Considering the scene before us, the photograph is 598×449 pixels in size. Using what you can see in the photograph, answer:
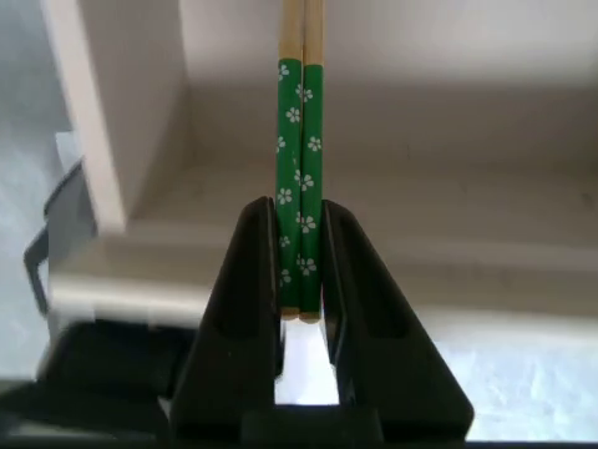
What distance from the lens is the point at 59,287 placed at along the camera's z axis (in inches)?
8.02

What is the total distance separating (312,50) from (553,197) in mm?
232

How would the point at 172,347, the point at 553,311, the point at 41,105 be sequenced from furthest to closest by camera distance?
the point at 41,105
the point at 172,347
the point at 553,311

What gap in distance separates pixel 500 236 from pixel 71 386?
37.8 centimetres

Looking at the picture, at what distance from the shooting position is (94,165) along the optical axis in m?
0.22

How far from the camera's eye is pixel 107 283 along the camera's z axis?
206 mm

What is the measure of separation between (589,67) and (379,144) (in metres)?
0.16

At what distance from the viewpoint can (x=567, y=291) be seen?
0.22 metres

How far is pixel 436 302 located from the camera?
20.5cm

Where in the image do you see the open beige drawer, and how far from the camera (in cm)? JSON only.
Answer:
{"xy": [467, 162], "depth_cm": 35.3}

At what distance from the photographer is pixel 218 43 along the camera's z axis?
0.33 m

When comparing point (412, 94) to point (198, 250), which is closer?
point (198, 250)

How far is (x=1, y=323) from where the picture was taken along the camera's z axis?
1.06 meters

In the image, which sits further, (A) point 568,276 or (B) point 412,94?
(B) point 412,94

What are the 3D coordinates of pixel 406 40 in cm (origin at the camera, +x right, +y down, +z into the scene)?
(8.3, -14.2, 32.1)

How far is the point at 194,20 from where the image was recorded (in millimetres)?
321

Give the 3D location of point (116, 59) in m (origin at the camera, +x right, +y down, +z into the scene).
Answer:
(-0.102, -0.093, 0.220)

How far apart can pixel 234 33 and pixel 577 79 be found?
0.26 metres
